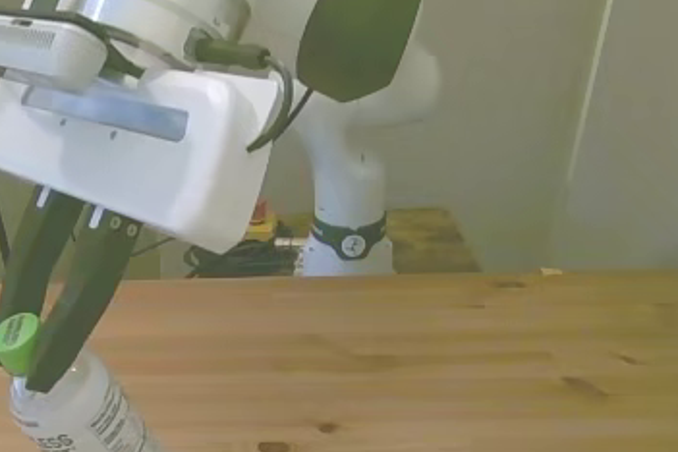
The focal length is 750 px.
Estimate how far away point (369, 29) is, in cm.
43.4
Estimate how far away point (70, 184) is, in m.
0.387
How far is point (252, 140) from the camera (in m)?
0.337
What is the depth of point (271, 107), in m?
0.333
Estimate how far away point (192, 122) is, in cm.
34.0
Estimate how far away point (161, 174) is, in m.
0.345
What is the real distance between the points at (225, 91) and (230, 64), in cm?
2.9
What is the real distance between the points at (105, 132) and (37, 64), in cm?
8.3
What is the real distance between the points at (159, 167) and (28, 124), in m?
0.115
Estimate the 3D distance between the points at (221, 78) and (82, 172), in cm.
9.1
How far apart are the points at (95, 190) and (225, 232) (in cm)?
7.6
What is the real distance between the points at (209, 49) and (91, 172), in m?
0.083
